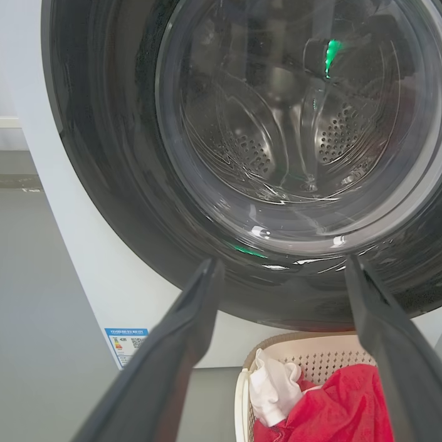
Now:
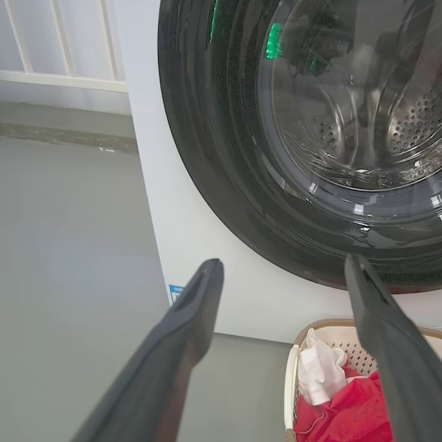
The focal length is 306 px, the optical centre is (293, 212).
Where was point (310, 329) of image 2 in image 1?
[258, 350]
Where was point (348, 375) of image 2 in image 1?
[303, 389]
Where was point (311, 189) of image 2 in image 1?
[237, 210]
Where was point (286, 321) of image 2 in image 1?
[237, 345]
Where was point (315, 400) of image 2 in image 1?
[271, 421]
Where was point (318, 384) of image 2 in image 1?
[271, 404]
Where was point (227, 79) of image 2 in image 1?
[129, 113]
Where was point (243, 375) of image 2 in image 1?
[200, 409]
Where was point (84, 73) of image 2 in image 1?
out of view
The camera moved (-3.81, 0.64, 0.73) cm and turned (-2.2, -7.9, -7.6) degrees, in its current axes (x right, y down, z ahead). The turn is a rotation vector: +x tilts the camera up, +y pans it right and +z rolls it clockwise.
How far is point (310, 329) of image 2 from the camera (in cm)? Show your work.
In image 1: (258, 350)
Lens distortion: small
With the camera's turn undone = (258, 350) rotated by (2.2, 7.9, 7.6) degrees = (284, 332)
Shift in x = 284 - 310 = -26 px
Pixels from centre = 284 - 293 = -9 px
Depth = (focal length * move right - pixels from centre * move ahead) / shift = (306 * (-3.81) - (-9) * 0.73) / (-26) = (-1165.86 - (-6.57)) / (-26) = -1159.29 / (-26) = 44.6 cm
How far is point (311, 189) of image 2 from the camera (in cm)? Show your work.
In image 1: (237, 210)
Lens distortion: small
With the camera's turn undone = (237, 210) rotated by (2.2, 7.9, 7.6) degrees = (281, 194)
Shift in x = 281 - 311 = -30 px
Pixels from centre = 281 - 293 = -12 px
Depth = (focal length * move right - pixels from centre * move ahead) / shift = (306 * (-3.81) - (-12) * 0.73) / (-30) = (-1165.86 - (-8.76)) / (-30) = -1157.1 / (-30) = 38.6 cm
